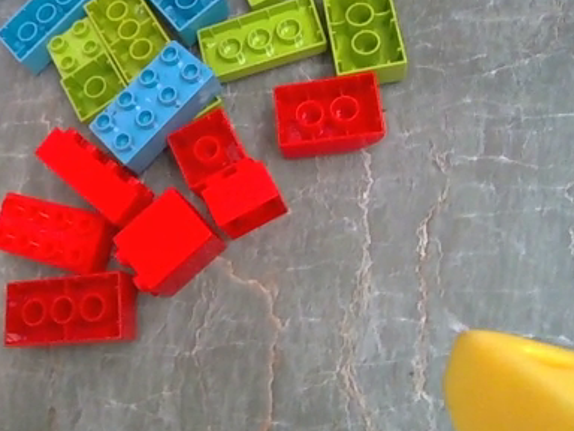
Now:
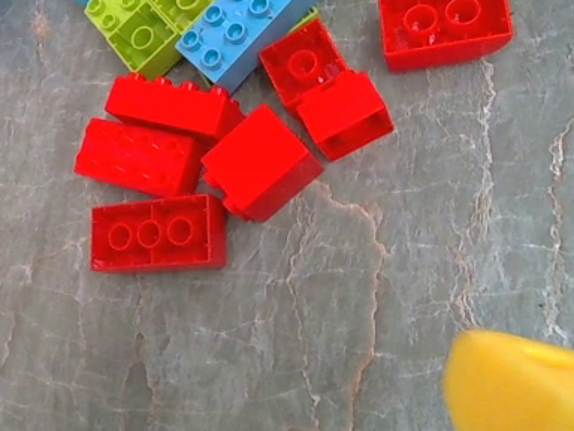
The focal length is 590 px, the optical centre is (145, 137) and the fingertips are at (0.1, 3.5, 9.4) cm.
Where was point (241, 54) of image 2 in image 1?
[150, 139]
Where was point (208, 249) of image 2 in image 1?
[119, 325]
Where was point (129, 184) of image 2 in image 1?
[43, 259]
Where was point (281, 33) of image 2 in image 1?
[188, 119]
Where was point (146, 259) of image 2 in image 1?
[60, 334]
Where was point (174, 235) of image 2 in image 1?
[86, 311]
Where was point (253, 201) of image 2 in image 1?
[161, 280]
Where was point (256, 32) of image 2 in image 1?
[164, 119]
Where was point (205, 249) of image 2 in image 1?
[116, 325]
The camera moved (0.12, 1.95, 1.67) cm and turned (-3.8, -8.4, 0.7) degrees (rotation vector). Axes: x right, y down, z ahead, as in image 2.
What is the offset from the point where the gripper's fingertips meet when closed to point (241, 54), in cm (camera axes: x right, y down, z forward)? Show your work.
In image 1: (150, 139)
Lens distortion: small
Corrected for the turn = (150, 139) rotated by (3.8, 8.4, -0.7) degrees = (237, 99)
Shift in y = 99 - 54 = 45 px
Pixels from centre = 99 - 137 = -38 px
Depth = (focal length * move down - pixels from centre * move ahead) / shift = (590 * 1.95 - (-38) * 1.67) / 45 = (1150.5 - (-63.46)) / 45 = 1213.96 / 45 = 27.0 cm
Right of the camera = (x - centre x) * depth / focal length = (241 - 145) * 27.0 / 590 = 4.4 cm
Down from the camera = (y - centre y) * depth / focal length = (54 - 137) * 27.0 / 590 = -3.8 cm
Offset = (right, down, depth) - fingertips = (4.4, -3.8, 27.0) - (0.1, 3.5, 9.4) = (4.3, -7.3, 17.6) cm
Is that point where the fingertips would close? no
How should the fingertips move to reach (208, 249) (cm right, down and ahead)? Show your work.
In image 1: (119, 325)
Lens distortion: small
Corrected for the turn = (119, 325) rotated by (3.8, 8.4, -0.7) degrees = (207, 283)
Shift in y = 283 - 249 = 34 px
Pixels from centre = 283 - 137 = 146 px
Depth = (focal length * move down - pixels from centre * move ahead) / shift = (590 * 1.95 - 146 * 1.67) / 34 = (1150.5 - 243.82) / 34 = 906.68 / 34 = 26.7 cm
Right of the camera = (x - centre x) * depth / focal length = (208 - 145) * 26.7 / 590 = 2.9 cm
Down from the camera = (y - centre y) * depth / focal length = (249 - 137) * 26.7 / 590 = 5.1 cm
Offset = (right, down, depth) - fingertips = (2.9, 5.1, 26.7) - (0.1, 3.5, 9.4) = (2.8, 1.6, 17.3) cm
Is that point where the fingertips would close? no
